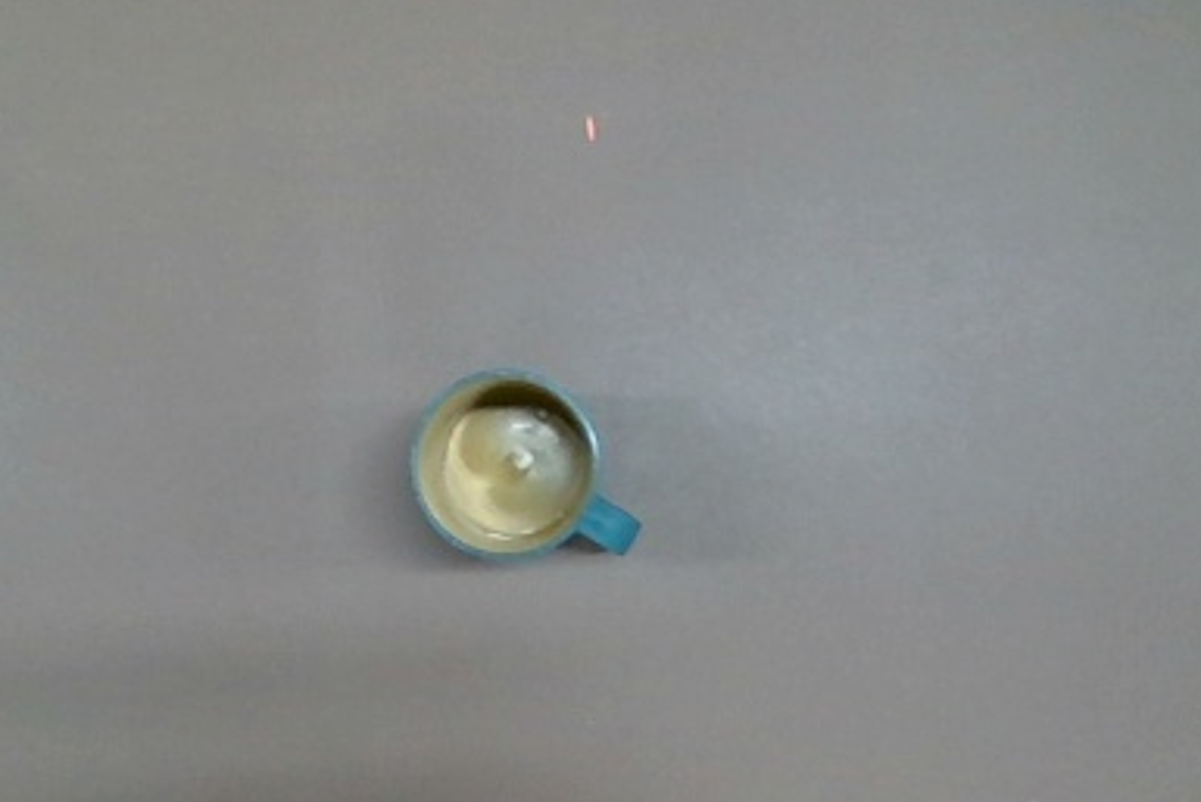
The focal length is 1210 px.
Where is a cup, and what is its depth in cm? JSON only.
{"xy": [503, 447], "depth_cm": 61.5}
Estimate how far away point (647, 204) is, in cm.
60.7
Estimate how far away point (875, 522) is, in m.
0.617
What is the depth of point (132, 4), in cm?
60.5
